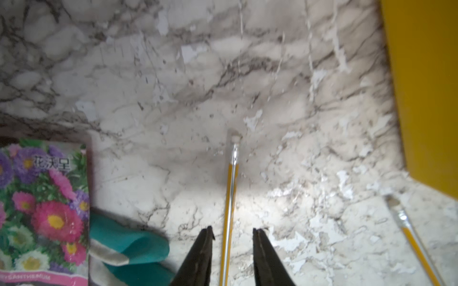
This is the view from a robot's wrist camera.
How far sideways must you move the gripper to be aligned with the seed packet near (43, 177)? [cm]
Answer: 13.8 cm left or so.
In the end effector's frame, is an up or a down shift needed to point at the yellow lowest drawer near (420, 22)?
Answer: Move up.
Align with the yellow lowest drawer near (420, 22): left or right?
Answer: My answer: right.
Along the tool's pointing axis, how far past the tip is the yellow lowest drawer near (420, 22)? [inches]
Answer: Still 1.0 in.
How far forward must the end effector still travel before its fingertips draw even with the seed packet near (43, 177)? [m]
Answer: Around 0.034 m forward.
